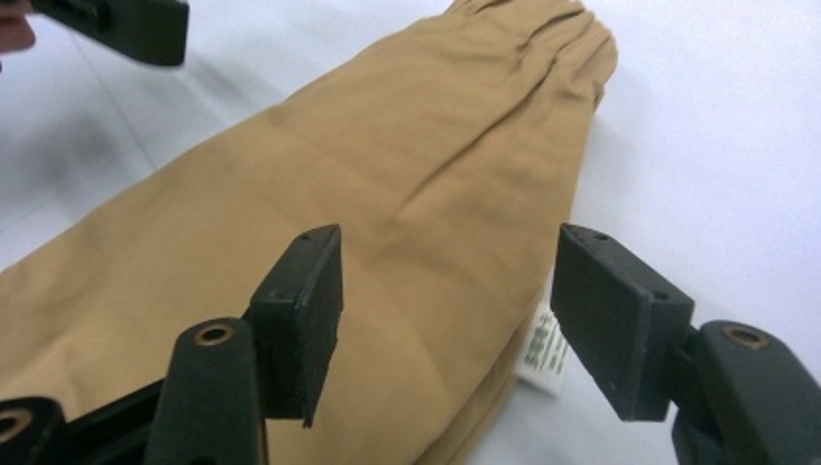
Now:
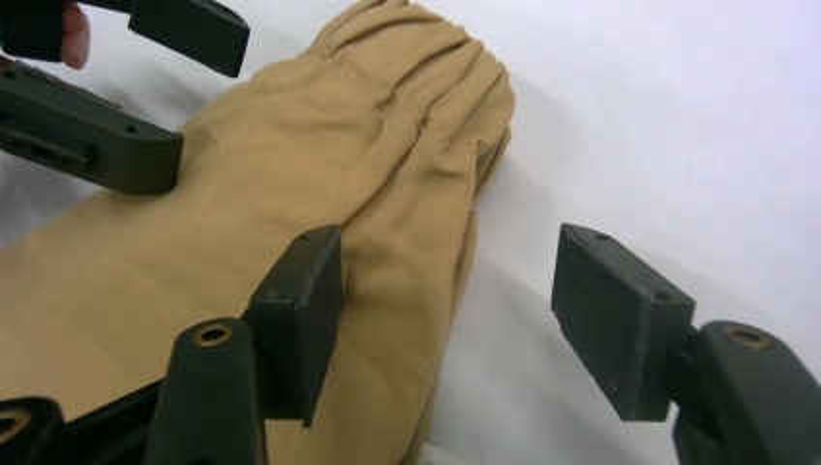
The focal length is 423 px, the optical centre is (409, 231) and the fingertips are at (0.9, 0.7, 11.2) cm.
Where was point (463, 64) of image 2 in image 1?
[581, 26]
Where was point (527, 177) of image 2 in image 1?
[611, 128]
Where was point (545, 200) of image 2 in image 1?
[625, 146]
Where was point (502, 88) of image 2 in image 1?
[609, 47]
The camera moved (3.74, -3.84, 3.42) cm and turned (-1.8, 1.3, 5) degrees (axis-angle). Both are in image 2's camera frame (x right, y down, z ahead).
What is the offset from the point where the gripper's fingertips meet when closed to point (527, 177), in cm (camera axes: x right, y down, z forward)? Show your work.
Same point in image 1: (611, 128)
Lens distortion: small
Corrected for the turn = (611, 128) rotated by (1.8, -1.3, -5) degrees = (591, 98)
Shift in y = 98 - 177 = -79 px
Pixels from centre = 98 - 231 = -133 px
Depth = (focal length · move down - pixels from centre · move ahead) / shift = (423 · (-3.84) - (-133) · 3.42) / (-79) = (-1624.32 - (-454.86)) / (-79) = -1169.46 / (-79) = 14.8 cm
Right of the camera = (x - centre x) · depth / focal length = (527 - 409) · 14.8 / 423 = 4.1 cm
Down from the camera = (y - centre y) · depth / focal length = (177 - 231) · 14.8 / 423 = -1.9 cm
Offset = (right, down, depth) - fingertips = (4.1, -1.9, 14.8) - (0.9, 0.7, 11.2) = (3.2, -2.6, 3.6) cm
Between the fingers? no
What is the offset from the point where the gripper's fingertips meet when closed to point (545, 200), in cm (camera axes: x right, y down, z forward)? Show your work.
Same point in image 1: (625, 146)
Lens distortion: small
Corrected for the turn = (625, 146) rotated by (1.8, -1.3, -5) degrees = (606, 115)
Shift in y = 115 - 200 = -85 px
Pixels from centre = 115 - 231 = -116 px
Depth = (focal length · move down - pixels from centre · move ahead) / shift = (423 · (-3.84) - (-116) · 3.42) / (-85) = (-1624.32 - (-396.72)) / (-85) = -1227.6 / (-85) = 14.4 cm
Right of the camera = (x - centre x) · depth / focal length = (545 - 409) · 14.4 / 423 = 4.6 cm
Down from the camera = (y - centre y) · depth / focal length = (200 - 231) · 14.4 / 423 = -1.1 cm
Offset = (right, down, depth) - fingertips = (4.6, -1.1, 14.4) - (0.9, 0.7, 11.2) = (3.7, -1.8, 3.2) cm
Between the fingers? no
